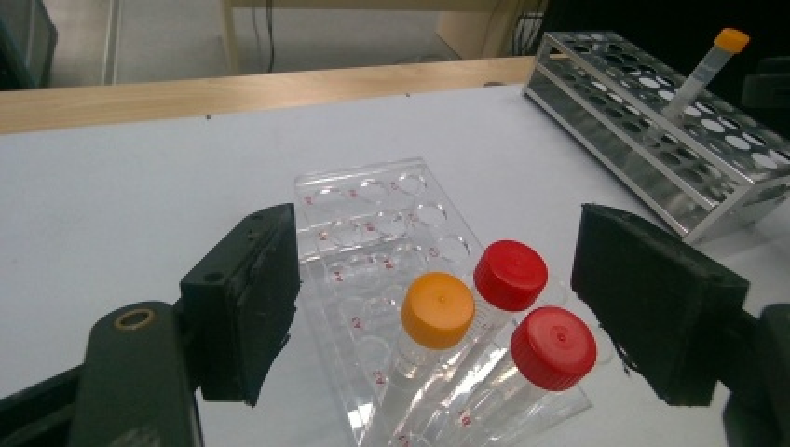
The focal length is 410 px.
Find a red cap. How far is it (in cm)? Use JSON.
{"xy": [511, 272], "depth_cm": 12.2}
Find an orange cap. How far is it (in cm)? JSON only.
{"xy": [731, 41], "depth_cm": 32.3}
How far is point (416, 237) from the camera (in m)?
0.204
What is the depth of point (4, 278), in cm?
22.7
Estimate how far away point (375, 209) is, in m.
0.212
